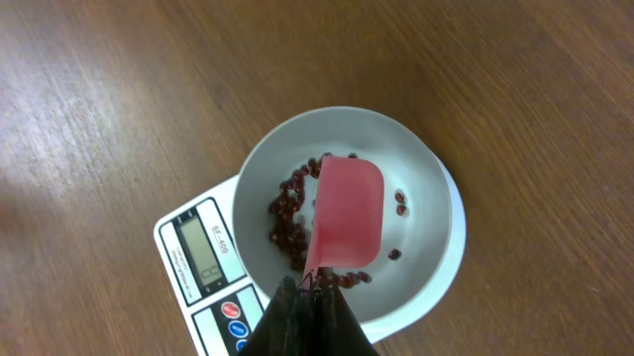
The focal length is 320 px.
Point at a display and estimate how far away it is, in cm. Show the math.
Position in the image: (205, 262)
Endpoints: (188, 221), (213, 281)
Size in the image = sqrt((213 - 188)**2 + (281 - 221)**2) = 65 px
Actual size ~ 5.1 cm
Distance = focal length * actual size / size in the image = 320 * 5.1 / 65 = 25.1 cm
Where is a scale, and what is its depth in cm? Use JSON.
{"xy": [223, 302], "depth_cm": 23.7}
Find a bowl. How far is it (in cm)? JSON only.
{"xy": [340, 130], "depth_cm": 20.2}
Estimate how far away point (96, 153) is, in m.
0.297
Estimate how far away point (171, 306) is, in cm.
26.0
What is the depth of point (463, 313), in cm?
23.4
